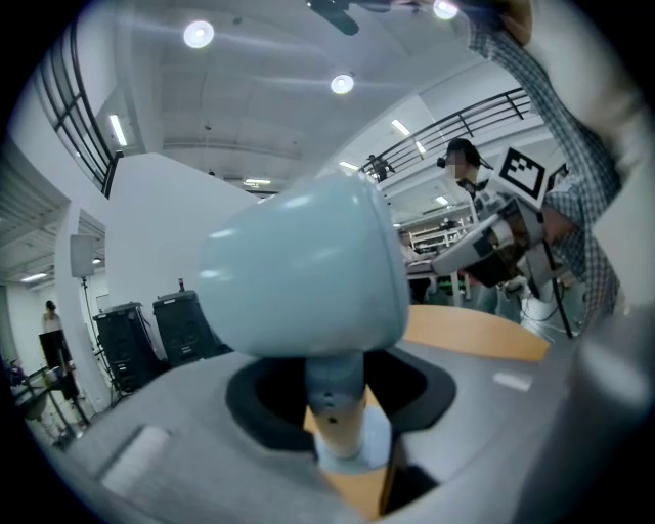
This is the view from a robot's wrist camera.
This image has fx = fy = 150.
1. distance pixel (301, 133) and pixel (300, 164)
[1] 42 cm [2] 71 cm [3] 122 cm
3
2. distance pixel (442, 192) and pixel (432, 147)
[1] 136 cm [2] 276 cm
1
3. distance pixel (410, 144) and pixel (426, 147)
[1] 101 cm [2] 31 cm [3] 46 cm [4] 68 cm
3
